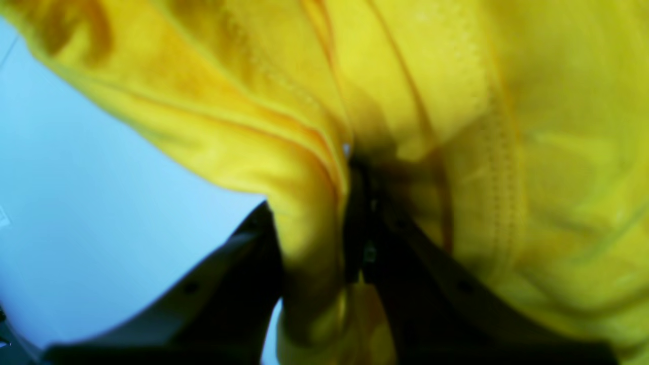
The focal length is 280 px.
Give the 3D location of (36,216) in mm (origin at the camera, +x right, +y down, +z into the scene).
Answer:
(-217, 23, 200)

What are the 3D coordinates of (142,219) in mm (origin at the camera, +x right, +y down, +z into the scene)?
(-107, 20, 157)

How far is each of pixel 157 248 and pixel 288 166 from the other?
0.420 feet

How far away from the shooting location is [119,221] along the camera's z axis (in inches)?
6.51

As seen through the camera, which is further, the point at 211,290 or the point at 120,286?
the point at 120,286

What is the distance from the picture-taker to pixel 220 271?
2.56 inches

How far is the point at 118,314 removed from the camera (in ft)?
0.789

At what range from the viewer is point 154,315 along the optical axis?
53 mm

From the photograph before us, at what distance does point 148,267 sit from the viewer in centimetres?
18.1

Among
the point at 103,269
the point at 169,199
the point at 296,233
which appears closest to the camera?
the point at 296,233

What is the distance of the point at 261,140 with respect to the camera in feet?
0.298

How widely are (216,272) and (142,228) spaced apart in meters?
0.128

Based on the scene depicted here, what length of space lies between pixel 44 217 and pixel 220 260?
0.221 metres

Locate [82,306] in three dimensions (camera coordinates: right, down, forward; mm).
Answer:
(-239, 117, 262)

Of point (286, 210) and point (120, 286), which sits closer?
point (286, 210)

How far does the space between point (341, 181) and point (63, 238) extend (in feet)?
0.778

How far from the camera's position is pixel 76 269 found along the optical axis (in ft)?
0.739

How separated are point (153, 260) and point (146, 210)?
0.043 meters

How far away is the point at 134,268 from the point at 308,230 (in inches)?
6.68

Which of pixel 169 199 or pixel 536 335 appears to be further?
pixel 169 199

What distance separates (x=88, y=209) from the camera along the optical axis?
17.0cm

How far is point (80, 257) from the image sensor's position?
210 millimetres

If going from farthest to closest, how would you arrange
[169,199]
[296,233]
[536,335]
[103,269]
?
[103,269] → [169,199] → [296,233] → [536,335]
